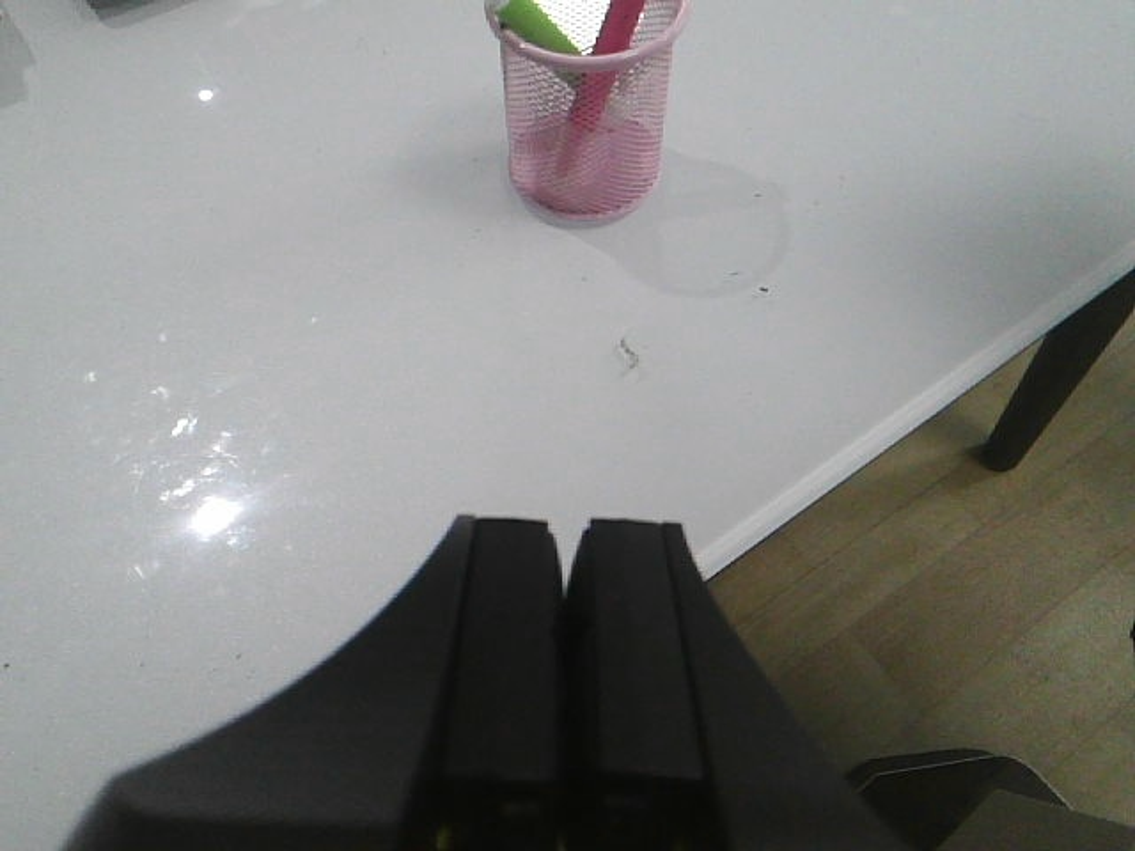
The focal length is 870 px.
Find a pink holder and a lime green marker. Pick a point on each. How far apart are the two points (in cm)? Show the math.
Pink holder: at (586, 116), depth ≈ 38.8 cm
Lime green marker: at (534, 34), depth ≈ 39.3 cm
Difference in the image plane ≈ 4.4 cm
Depth difference = 39.3 - 38.8 = 0.5 cm
Total distance = sqrt(difference in the image plane^2 + depth difference^2) = sqrt(4.4^2 + 0.5^2) = 4.4 cm
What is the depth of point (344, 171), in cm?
46.6
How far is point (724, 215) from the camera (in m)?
0.44
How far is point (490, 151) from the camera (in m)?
0.47
